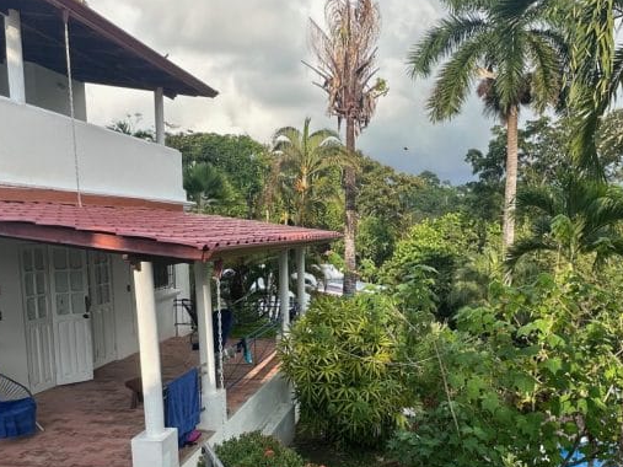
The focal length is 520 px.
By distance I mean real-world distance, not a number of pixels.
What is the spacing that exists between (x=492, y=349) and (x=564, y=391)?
112 cm

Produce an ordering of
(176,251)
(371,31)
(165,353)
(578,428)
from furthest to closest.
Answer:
(371,31) → (165,353) → (578,428) → (176,251)

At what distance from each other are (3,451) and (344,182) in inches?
542

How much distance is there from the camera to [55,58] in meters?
11.5

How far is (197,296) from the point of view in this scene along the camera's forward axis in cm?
716

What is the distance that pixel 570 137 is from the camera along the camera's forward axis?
599cm

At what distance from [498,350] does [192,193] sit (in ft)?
54.3

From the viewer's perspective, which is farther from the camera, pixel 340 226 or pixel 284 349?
pixel 340 226

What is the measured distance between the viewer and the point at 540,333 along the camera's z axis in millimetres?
6458

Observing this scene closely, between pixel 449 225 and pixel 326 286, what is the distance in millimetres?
7716

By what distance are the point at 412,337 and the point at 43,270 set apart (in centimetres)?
636

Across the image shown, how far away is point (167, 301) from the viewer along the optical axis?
13.7 metres

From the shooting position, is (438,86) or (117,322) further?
(438,86)

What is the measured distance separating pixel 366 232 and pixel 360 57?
18.3 meters

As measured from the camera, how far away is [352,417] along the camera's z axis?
8072 millimetres

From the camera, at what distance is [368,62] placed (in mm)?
17635

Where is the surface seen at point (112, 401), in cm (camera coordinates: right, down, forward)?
(-307, 272, 873)

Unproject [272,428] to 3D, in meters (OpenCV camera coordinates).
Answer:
(-0.61, 3.29, 8.68)

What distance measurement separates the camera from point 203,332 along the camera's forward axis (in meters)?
7.23

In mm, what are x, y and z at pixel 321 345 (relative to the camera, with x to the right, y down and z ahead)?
(211, 1865, 8456)

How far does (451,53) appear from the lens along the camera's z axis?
1868cm

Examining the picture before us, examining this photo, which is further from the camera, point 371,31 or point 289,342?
point 371,31

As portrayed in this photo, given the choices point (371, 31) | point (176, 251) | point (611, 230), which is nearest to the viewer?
point (176, 251)
